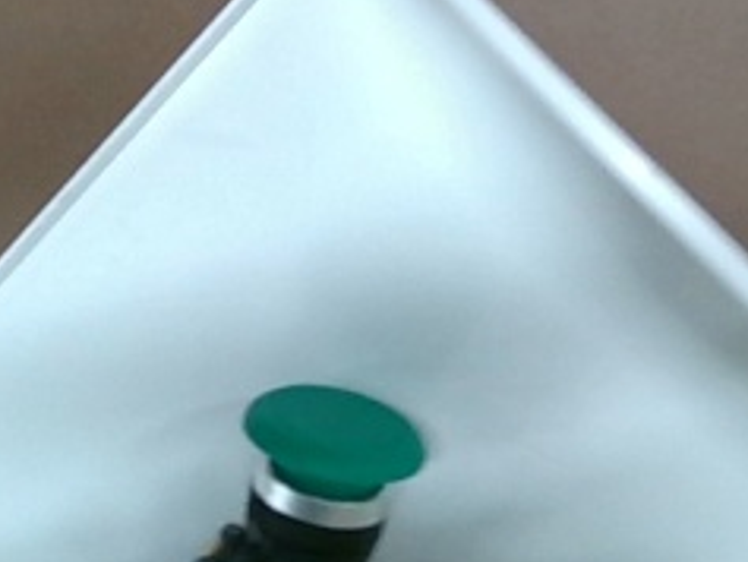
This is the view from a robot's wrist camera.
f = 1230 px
Can the hand, opened 2 inches, get around the green-capped button?
yes

